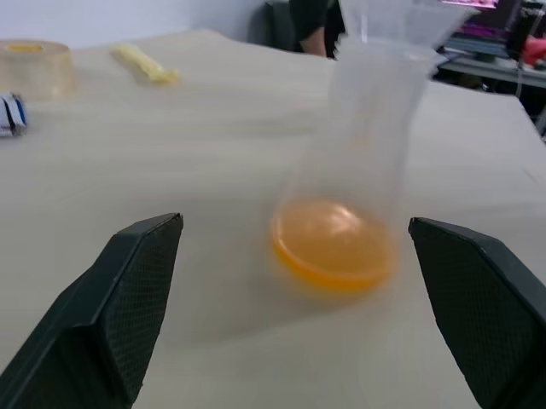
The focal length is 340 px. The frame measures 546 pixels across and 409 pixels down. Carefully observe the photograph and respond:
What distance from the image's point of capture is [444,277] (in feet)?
0.272

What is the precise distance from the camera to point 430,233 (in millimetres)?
91

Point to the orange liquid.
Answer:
(333, 248)

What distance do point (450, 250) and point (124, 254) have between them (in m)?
0.073

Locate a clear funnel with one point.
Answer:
[395, 20]

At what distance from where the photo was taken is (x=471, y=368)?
0.071 meters

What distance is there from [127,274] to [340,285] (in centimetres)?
13.8

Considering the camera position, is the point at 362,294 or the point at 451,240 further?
the point at 362,294

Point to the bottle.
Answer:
(363, 128)

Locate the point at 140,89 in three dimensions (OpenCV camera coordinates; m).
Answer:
(-0.167, -0.149, 0.424)

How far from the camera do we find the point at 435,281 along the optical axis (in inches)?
3.48

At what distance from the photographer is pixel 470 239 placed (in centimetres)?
7.2

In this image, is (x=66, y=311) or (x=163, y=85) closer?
(x=66, y=311)

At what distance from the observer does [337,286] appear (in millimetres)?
182

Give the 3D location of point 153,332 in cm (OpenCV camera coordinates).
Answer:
(-2.7, 2.9, 7.7)

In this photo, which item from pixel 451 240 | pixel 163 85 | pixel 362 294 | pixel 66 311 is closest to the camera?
pixel 66 311

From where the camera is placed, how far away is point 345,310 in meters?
0.169

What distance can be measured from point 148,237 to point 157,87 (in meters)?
0.424

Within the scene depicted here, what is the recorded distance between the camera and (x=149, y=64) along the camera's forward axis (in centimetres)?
50.7
